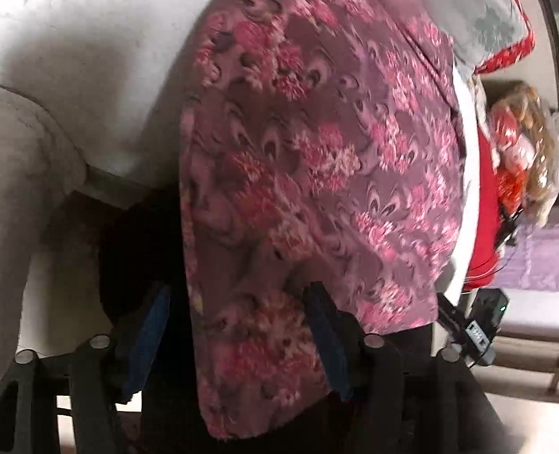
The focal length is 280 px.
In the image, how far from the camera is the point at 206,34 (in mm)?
112

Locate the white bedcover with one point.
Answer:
[26,57]

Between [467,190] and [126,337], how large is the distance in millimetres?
503

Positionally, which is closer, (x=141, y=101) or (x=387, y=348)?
(x=387, y=348)

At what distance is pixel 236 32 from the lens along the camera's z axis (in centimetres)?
11.9

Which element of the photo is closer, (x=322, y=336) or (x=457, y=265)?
(x=322, y=336)

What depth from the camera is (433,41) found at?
28.5 centimetres

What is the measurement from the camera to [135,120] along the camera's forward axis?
0.416 feet

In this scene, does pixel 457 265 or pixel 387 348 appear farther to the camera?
pixel 457 265

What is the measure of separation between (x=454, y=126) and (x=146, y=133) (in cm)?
41.7

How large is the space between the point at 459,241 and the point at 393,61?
0.33 meters

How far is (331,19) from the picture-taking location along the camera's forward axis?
15.4 centimetres

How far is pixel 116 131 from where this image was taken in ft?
0.41

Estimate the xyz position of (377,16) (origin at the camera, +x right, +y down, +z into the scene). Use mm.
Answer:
(100, -192, 191)

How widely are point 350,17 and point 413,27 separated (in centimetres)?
14.8

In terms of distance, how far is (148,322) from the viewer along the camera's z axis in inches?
3.33

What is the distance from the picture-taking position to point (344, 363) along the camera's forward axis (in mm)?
75

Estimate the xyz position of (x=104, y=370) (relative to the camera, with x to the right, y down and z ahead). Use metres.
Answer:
(-0.048, 0.042, 0.059)
